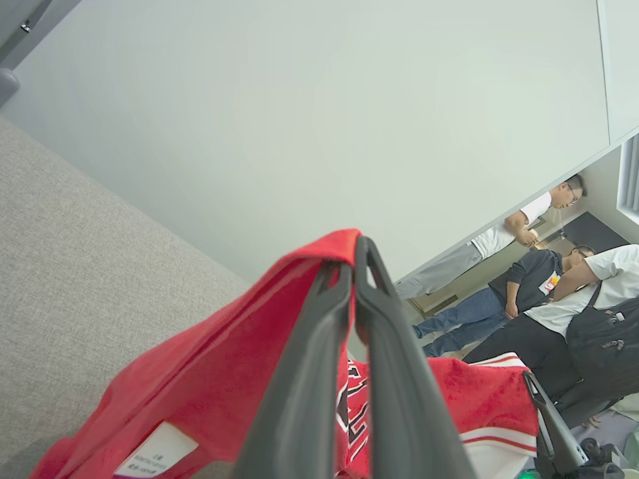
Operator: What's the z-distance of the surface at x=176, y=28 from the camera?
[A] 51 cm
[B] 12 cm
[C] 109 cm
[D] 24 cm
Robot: A
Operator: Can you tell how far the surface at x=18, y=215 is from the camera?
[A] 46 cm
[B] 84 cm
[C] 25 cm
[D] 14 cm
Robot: C
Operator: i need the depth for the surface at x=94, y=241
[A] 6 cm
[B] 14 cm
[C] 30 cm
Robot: C
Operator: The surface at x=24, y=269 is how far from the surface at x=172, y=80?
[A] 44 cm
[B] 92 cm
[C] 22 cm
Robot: A
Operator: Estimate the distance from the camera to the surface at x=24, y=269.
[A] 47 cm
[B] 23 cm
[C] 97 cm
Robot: B
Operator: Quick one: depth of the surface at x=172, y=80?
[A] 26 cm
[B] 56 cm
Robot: B
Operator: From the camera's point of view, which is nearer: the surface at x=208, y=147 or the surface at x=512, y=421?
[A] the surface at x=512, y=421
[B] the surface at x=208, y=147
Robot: A
